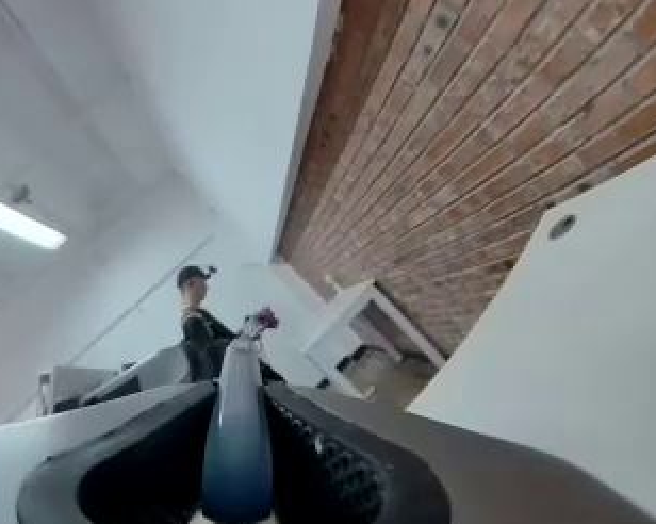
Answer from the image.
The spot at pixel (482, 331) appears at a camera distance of 22.3 inches.
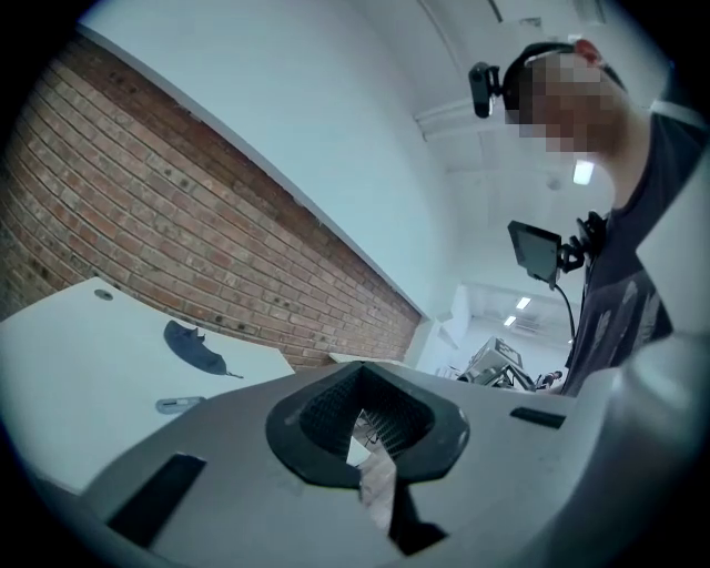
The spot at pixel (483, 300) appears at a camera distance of 161.6 inches.
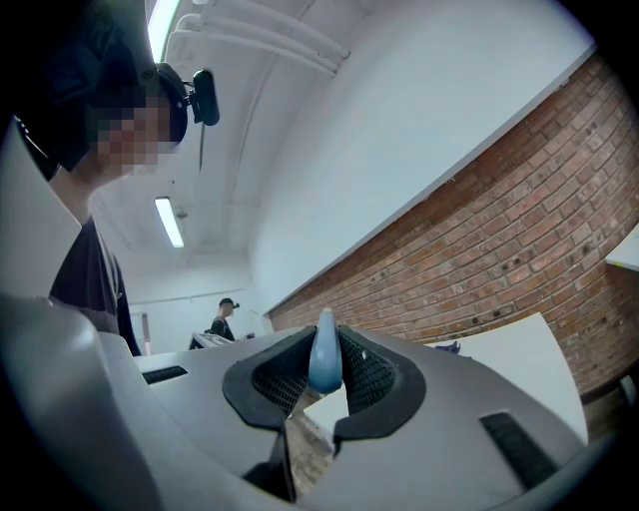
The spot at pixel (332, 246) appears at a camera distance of 41.2 inches.
